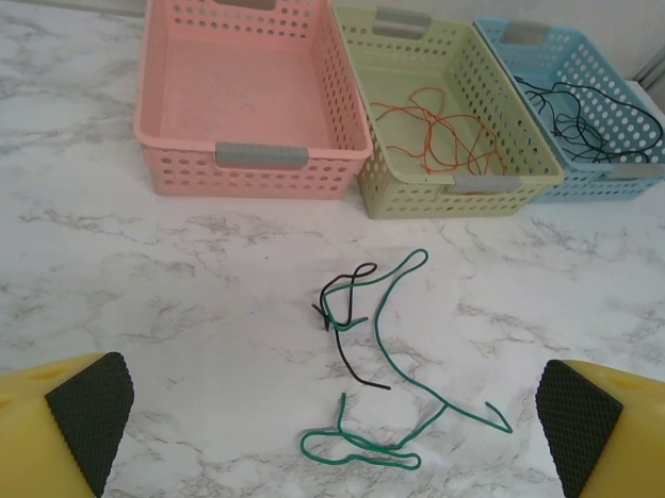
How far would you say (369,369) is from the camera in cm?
36.3

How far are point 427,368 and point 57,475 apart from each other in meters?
0.340

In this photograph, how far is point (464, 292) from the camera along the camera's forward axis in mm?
433

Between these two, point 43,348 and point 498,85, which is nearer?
point 43,348

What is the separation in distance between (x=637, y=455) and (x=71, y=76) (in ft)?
1.875

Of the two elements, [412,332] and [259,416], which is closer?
[259,416]

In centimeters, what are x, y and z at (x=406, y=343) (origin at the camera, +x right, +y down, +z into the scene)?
(6.9, 8.8, 38.6)

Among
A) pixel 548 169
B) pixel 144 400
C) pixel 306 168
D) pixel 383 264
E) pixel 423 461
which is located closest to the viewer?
pixel 144 400

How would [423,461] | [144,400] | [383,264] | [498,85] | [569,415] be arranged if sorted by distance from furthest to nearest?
1. [498,85]
2. [383,264]
3. [423,461]
4. [144,400]
5. [569,415]

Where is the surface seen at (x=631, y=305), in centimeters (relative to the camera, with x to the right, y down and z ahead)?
(34.7, 6.6, 47.9)

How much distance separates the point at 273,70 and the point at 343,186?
223 mm

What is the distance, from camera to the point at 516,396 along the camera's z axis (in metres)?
0.383

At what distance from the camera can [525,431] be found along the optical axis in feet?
1.204

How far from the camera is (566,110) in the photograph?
663 mm

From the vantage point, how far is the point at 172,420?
30.6 centimetres

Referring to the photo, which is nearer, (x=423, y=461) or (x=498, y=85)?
(x=423, y=461)

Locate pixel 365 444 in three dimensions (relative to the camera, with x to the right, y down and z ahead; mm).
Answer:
(26, 156, 329)

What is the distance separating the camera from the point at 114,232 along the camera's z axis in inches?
14.76

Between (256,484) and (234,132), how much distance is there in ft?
1.158

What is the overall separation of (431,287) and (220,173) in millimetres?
235

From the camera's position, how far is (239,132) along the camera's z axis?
1.549 ft

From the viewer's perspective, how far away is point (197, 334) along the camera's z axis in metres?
0.344

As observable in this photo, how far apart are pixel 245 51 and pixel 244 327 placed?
1.270ft
